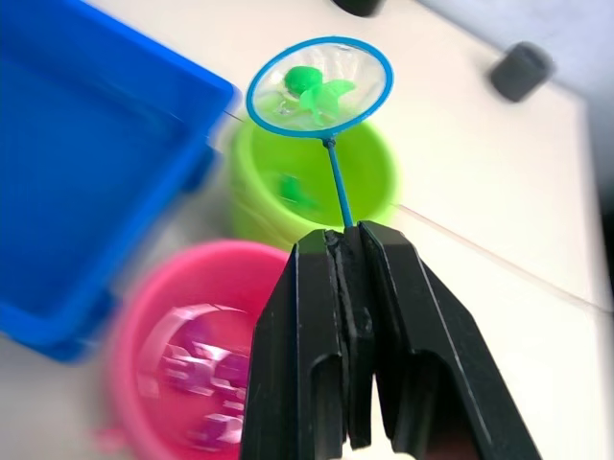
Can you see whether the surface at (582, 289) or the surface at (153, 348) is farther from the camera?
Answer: surface at (582, 289)
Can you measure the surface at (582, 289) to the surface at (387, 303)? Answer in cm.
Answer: 47.6
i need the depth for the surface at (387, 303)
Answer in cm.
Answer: 6.3
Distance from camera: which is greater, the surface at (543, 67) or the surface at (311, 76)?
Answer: surface at (543, 67)
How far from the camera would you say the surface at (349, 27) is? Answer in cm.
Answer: 50.2
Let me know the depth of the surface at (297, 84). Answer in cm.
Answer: 19.9
